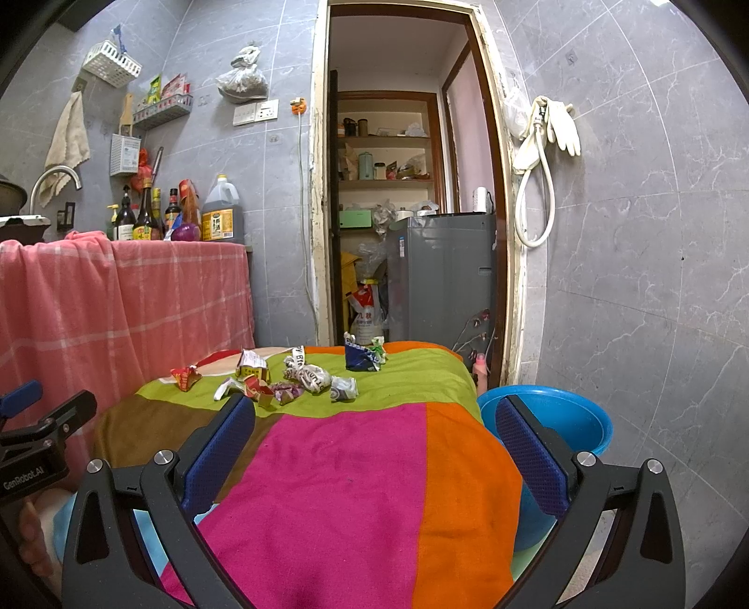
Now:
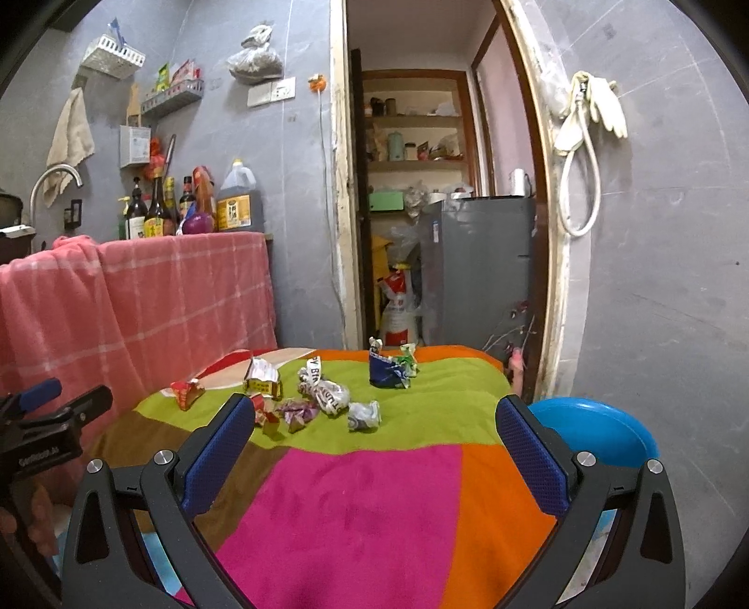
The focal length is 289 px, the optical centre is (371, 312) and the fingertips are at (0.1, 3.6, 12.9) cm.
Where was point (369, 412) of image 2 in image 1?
[348, 384]
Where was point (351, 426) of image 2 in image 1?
[333, 397]
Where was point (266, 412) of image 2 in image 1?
[261, 387]
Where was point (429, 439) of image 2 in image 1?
[399, 401]
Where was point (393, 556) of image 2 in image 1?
[377, 487]
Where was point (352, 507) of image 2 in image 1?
[340, 452]
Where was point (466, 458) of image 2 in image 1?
[430, 412]
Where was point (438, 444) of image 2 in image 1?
[406, 404]
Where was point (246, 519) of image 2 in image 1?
[250, 470]
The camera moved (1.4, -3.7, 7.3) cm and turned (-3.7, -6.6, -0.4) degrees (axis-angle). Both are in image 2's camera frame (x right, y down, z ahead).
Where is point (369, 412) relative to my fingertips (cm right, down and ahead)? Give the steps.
Match in image 1: (348, 384)
Lens distortion: small
Corrected for the turn = (348, 384) rotated by (3.7, 6.6, 0.4) degrees = (381, 364)
Shift in y = 364 − 412 = -48 px
Pixels from centre = 364 − 312 = 52 px
Depth = (focal length × move down − pixels from centre × move ahead) ÷ shift = (289 × (-3.7) − 52 × 7.3) ÷ (-48) = (-1069.3 − 379.6) ÷ (-48) = -1448.9 ÷ (-48) = 30.2 cm
Right of the camera ≈ -0.2 cm
Down from the camera ≈ 10.8 cm
From the fingertips = (right, down, depth) − fingertips = (-0.2, 10.8, 30.2) − (0.1, 3.6, 12.9) = (-0.3, 7.2, 17.3) cm
Between the fingers? no
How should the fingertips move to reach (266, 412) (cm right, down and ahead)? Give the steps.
Match in image 1: (261, 387)
Lens distortion: small
Corrected for the turn = (261, 387) rotated by (3.7, 6.6, 0.4) degrees = (298, 364)
Shift in y = 364 − 412 = -48 px
Pixels from centre = 364 − 312 = 52 px
Depth = (focal length × move down − pixels from centre × move ahead) ÷ shift = (289 × (-3.7) − 52 × 7.3) ÷ (-48) = (-1069.3 − 379.6) ÷ (-48) = -1448.9 ÷ (-48) = 30.2 cm
Right of the camera ≈ -12.1 cm
Down from the camera ≈ 11.5 cm
From the fingertips = (right, down, depth) − fingertips = (-12.1, 11.5, 30.2) − (0.1, 3.6, 12.9) = (-12.2, 7.9, 17.3) cm
Between the fingers? no
